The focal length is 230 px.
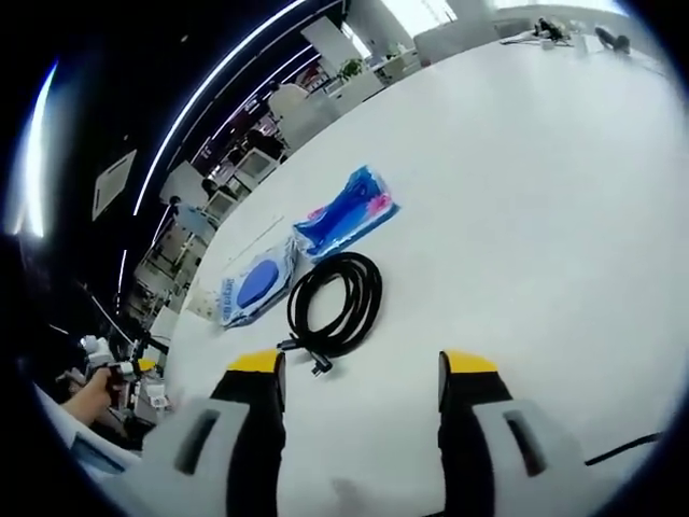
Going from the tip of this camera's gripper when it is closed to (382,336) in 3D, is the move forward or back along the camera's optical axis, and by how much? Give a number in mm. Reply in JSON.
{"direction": "forward", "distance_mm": 44}

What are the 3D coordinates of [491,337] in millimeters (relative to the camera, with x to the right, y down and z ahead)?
(86, 55, 120)

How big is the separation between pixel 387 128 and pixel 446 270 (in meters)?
0.388

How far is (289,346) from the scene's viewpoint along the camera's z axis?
193mm

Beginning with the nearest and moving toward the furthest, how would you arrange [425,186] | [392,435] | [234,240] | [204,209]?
[392,435]
[425,186]
[234,240]
[204,209]

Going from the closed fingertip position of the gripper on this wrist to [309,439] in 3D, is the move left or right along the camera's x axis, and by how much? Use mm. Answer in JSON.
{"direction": "left", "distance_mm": 52}

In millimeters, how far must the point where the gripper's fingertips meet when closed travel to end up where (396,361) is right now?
38

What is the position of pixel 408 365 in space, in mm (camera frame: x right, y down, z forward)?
(36, 80, 144)

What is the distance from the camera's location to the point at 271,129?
2842 mm

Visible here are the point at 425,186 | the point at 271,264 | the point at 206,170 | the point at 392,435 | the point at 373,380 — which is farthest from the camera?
the point at 206,170

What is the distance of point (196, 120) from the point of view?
12.180 feet

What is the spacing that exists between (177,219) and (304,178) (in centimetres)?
377.2

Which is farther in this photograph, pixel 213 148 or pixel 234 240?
pixel 213 148

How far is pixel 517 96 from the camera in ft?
0.781

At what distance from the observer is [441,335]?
0.469 feet

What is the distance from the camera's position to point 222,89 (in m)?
3.557

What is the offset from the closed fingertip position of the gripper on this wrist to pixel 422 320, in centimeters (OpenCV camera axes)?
(3.7, -0.4, 3.2)

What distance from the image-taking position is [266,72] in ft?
12.723

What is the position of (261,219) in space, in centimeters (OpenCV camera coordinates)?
(-27.0, -9.3, 59.4)

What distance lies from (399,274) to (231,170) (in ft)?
12.376

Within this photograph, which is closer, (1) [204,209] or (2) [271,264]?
(2) [271,264]

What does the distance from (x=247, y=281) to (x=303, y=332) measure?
217 mm

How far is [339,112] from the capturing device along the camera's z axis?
1.310 m

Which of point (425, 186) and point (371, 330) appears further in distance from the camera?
point (425, 186)

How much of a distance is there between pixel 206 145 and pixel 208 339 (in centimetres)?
364.9

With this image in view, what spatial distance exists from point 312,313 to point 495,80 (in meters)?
0.557

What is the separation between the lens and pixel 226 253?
0.658 meters
